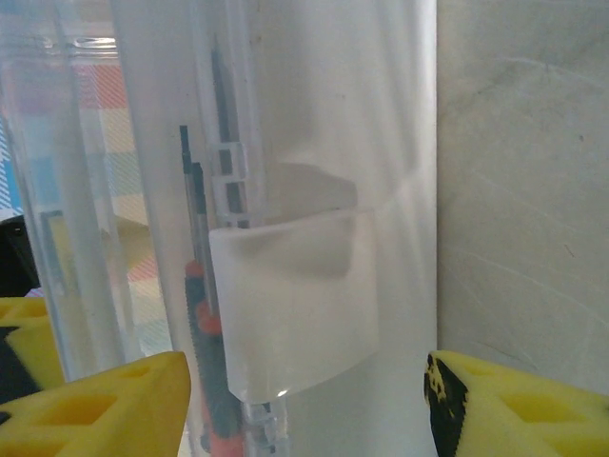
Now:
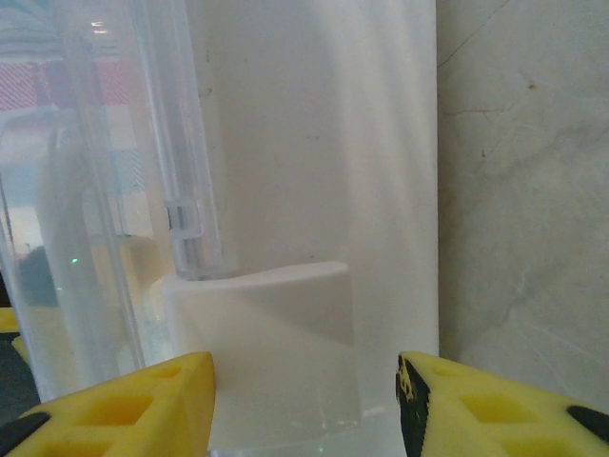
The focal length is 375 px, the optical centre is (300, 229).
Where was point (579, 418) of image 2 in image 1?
on the gripper
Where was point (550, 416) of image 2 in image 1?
on the gripper
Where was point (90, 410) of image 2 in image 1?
on the gripper
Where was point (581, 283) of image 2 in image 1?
[465, 203]
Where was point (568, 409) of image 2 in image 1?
on the gripper
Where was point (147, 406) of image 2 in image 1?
on the gripper
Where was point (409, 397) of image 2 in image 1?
on the gripper
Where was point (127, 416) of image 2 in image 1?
on the gripper
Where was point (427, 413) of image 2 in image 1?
on the gripper
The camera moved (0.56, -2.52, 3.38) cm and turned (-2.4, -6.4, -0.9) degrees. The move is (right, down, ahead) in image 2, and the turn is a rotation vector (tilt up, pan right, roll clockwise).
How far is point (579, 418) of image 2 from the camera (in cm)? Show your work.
Same point in image 1: it moves with the camera, so can't triangulate
Estimated depth ≈ 6.0 cm
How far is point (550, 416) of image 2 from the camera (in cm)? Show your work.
Same point in image 1: it moves with the camera, so can't triangulate
Estimated depth ≈ 6.0 cm
